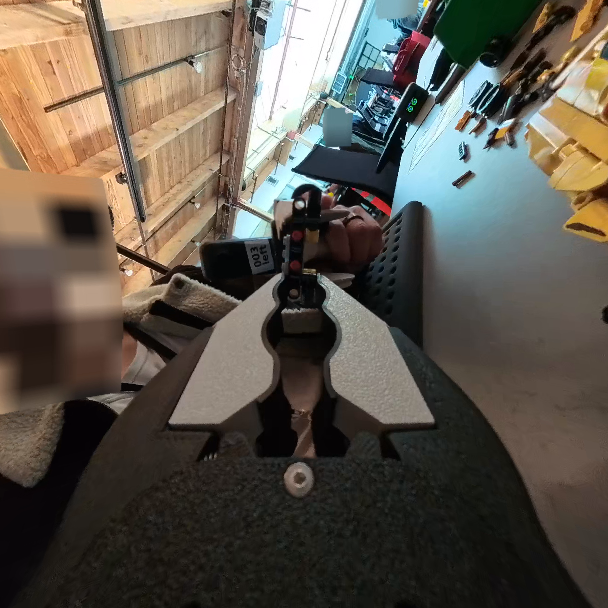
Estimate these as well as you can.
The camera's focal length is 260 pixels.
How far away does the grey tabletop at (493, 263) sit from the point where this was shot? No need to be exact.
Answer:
The grey tabletop at (493, 263) is at a depth of 19 centimeters.
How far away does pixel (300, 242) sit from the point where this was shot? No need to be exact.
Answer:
Pixel (300, 242) is at a depth of 14 centimeters.
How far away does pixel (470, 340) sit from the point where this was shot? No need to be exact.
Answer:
Pixel (470, 340) is at a depth of 18 centimeters.
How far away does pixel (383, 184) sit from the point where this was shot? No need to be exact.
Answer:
Pixel (383, 184) is at a depth of 113 centimeters.
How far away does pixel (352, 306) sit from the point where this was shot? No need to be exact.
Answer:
Pixel (352, 306) is at a depth of 11 centimeters.
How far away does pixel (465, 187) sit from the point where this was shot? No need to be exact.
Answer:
Pixel (465, 187) is at a depth of 28 centimeters.
